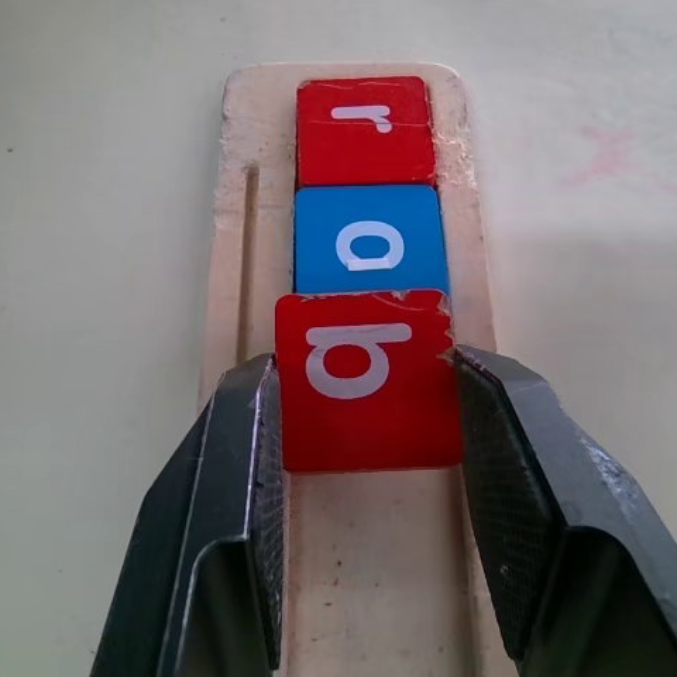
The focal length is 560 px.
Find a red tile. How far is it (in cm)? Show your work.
Position in the image: (370, 402)
Edge pixels: (363, 294), (372, 469)
Span in the image = √((372 - 363)² + (469 - 294)²) = 175 px
True span ≈ 3.1 cm
Depth = focal length · true span / span in the image = 560 · 3.1 / 175 = 9.9 cm
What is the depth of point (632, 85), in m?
0.144
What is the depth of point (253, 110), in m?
0.140
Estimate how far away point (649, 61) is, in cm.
14.7
